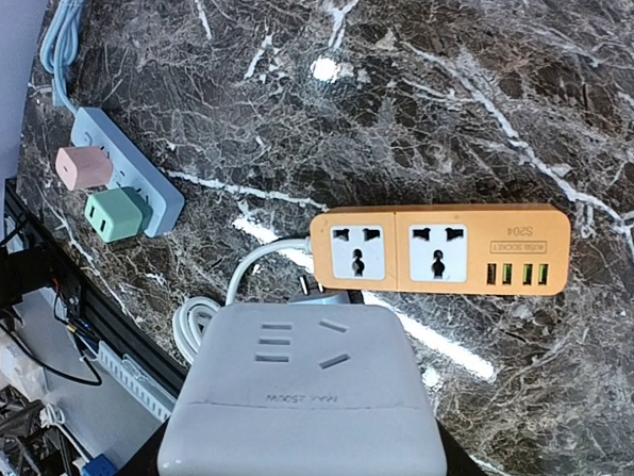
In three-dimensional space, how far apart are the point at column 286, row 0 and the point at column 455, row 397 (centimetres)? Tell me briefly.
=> It's about 32.5 centimeters.
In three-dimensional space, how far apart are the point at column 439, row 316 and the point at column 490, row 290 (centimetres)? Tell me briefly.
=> It's about 5.6 centimeters.
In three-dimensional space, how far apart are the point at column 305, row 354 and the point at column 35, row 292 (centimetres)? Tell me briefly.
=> It's about 65.0 centimeters.
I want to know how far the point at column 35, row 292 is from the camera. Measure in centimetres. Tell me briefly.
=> The camera is 50.4 centimeters from the point at column 35, row 292.
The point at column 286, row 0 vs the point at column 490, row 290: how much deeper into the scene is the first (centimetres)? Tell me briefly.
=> I'd say 3.9 centimeters.
